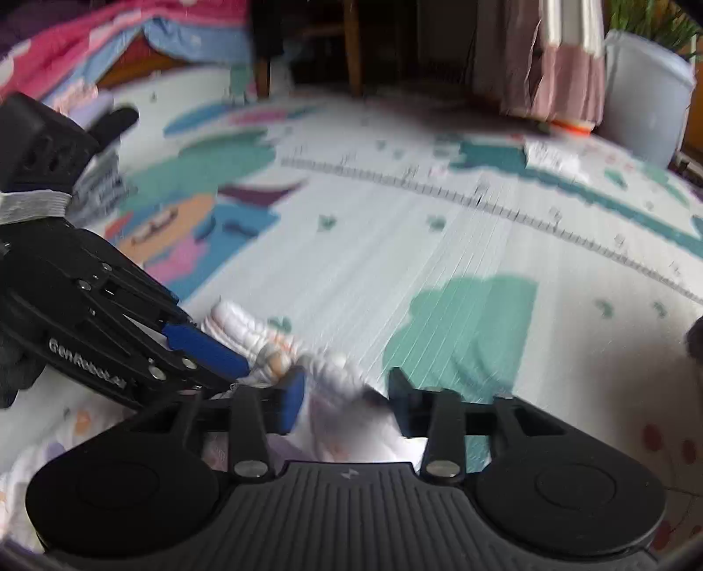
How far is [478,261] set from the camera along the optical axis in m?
0.28

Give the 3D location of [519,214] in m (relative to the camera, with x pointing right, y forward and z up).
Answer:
(0.205, 0.338, 0.097)

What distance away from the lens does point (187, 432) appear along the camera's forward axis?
2.57 inches

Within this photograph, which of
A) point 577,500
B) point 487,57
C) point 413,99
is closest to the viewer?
point 577,500

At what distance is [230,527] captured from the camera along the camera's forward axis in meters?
0.04

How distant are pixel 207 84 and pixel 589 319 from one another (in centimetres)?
112.0

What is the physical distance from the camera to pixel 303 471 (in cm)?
5.7

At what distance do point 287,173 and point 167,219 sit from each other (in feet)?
0.60

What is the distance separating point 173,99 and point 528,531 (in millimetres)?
1079

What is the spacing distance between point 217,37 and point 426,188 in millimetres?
910

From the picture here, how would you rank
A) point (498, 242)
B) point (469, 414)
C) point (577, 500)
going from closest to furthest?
point (577, 500), point (469, 414), point (498, 242)

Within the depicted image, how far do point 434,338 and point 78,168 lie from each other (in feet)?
1.56

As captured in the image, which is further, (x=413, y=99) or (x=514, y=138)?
(x=413, y=99)

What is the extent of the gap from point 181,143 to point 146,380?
763mm

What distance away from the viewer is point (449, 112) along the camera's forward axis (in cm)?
66.4

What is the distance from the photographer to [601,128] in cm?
63.9

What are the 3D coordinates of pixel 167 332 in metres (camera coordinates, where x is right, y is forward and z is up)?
(-0.108, 0.177, -0.022)

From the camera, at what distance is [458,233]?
0.31 metres

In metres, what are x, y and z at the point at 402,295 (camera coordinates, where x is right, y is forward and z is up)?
(0.045, 0.257, 0.001)

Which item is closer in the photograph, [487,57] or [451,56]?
[487,57]

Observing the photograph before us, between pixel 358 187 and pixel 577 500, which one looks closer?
pixel 577 500

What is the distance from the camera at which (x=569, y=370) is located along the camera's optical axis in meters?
0.19

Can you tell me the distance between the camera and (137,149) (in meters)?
0.70
